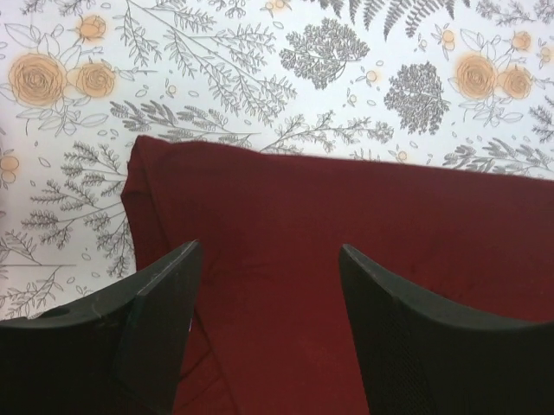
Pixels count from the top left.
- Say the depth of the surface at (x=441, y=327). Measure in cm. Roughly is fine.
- ~6 centimetres
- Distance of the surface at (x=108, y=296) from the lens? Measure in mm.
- ~87 millimetres
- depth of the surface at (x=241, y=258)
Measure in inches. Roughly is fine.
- ~10 inches
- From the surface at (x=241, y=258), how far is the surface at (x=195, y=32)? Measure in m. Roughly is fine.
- ~0.18 metres
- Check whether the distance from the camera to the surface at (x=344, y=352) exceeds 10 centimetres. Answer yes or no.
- yes
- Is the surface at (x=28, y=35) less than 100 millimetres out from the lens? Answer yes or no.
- no
